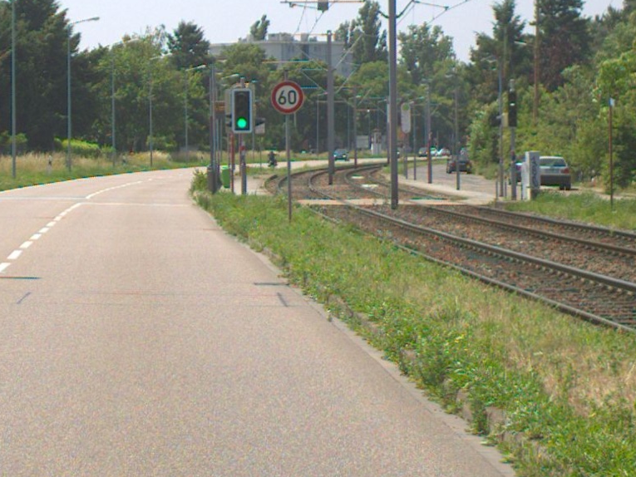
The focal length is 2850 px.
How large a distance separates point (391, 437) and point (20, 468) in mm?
2589

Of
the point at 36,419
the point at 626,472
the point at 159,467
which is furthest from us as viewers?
the point at 36,419

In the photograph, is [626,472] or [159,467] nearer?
[626,472]

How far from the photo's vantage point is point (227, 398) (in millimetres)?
17669

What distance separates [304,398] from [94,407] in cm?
158

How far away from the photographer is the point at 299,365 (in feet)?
67.1

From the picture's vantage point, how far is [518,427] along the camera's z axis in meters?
15.1

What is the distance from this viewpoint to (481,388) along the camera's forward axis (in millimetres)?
16785

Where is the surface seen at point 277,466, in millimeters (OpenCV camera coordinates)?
(-198, 1107, 13956)

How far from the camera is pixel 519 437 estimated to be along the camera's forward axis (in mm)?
14810

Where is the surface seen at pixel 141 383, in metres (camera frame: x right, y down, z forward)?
(-1.16, 0.95, 18.71)

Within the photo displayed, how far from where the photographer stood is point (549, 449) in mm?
13657

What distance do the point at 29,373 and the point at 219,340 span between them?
367cm

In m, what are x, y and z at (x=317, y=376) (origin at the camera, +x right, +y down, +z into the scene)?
(-0.01, 0.94, 19.59)

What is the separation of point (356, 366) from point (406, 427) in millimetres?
4360

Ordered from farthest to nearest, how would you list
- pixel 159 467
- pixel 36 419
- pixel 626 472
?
1. pixel 36 419
2. pixel 159 467
3. pixel 626 472

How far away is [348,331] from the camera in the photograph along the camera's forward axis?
79.6ft

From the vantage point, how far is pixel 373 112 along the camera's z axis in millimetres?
51162

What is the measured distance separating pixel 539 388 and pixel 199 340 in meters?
7.61

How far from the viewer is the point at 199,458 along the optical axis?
46.7 feet

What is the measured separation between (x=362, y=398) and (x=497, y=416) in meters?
2.80
